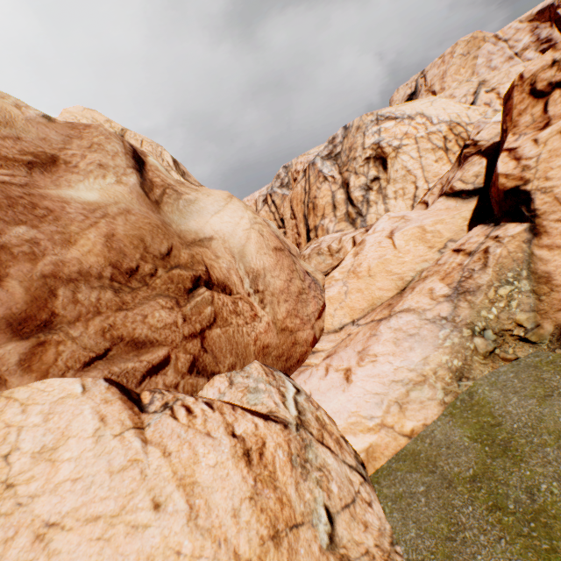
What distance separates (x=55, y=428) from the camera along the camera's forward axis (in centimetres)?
476

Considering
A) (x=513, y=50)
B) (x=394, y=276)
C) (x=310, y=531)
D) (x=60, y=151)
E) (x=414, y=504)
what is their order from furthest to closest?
(x=513, y=50) > (x=394, y=276) > (x=60, y=151) > (x=414, y=504) > (x=310, y=531)

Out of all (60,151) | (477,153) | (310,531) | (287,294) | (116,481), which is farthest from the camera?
(477,153)

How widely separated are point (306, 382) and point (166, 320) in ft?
17.2

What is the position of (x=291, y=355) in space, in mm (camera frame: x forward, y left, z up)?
(10422, -407, -2785)

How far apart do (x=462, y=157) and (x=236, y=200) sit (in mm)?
11988

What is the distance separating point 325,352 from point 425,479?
5.45 meters

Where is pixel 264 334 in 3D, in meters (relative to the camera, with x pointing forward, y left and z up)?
(9.15, 0.53, -1.76)

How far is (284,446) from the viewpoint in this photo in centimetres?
584

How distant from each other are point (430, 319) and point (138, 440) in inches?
340

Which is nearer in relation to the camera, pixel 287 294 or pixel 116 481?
pixel 116 481

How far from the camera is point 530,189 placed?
28.1 ft

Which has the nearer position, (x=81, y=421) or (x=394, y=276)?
(x=81, y=421)

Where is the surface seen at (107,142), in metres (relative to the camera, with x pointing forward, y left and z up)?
(8.31, 5.13, 4.09)

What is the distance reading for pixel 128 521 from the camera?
3988 millimetres

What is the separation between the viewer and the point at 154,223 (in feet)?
25.7

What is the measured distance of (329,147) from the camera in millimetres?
30500

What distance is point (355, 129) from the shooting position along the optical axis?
27156 millimetres

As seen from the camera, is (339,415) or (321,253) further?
(321,253)

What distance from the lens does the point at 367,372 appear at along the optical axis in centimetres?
878

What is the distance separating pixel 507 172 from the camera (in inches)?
369

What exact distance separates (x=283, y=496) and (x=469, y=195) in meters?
14.2

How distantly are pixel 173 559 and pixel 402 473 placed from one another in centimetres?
531
